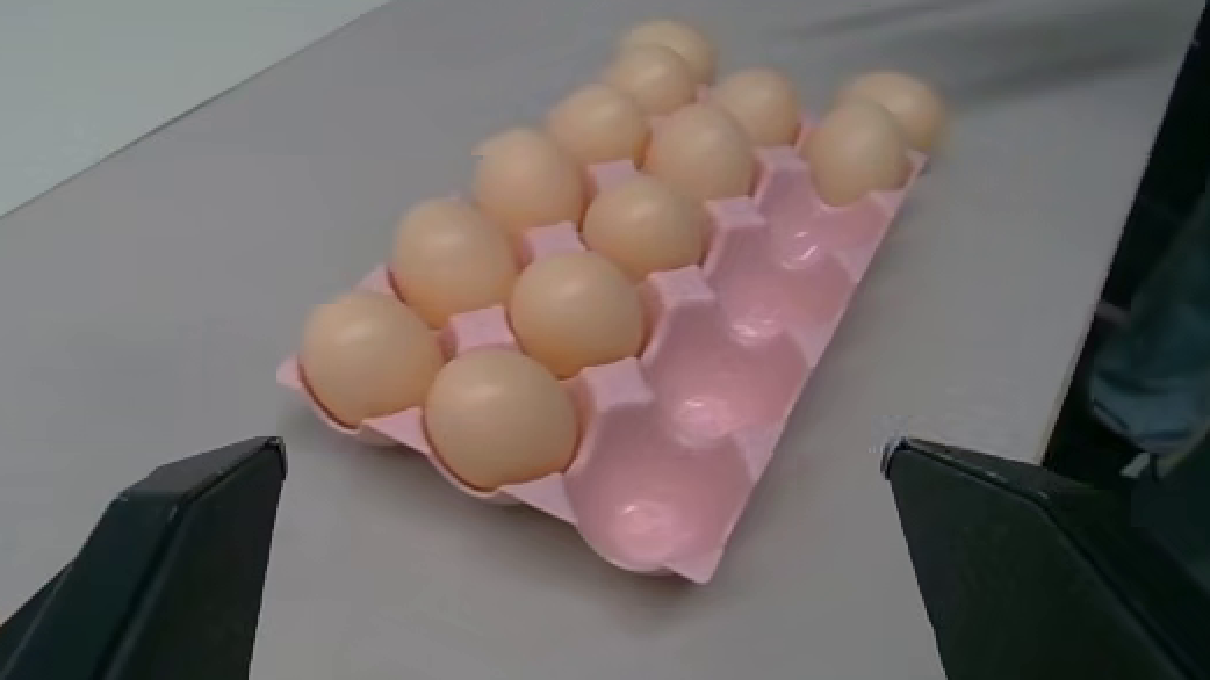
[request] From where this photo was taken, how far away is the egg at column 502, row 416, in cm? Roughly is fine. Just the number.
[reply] 23
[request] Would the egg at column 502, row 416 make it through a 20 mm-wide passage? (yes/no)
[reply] no
